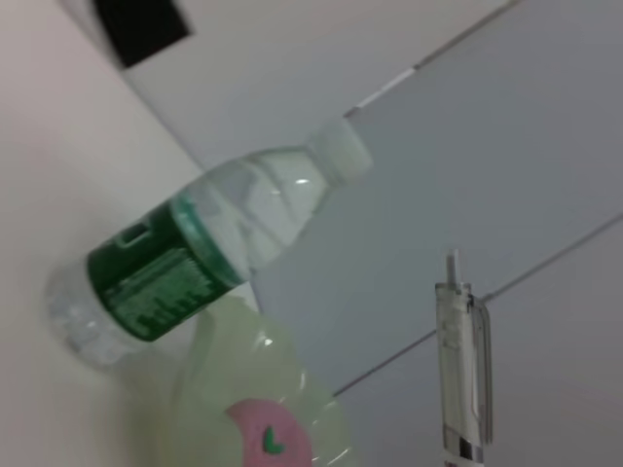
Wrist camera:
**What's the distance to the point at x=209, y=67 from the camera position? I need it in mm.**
747 mm

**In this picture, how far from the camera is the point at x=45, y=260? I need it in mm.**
330 mm

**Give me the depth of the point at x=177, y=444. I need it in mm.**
302 mm

